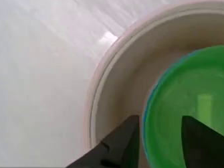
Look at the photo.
**How far the fingers are from the grey-beige bowl located at x=123, y=80? A rough figure will do.**
It's 9 cm.

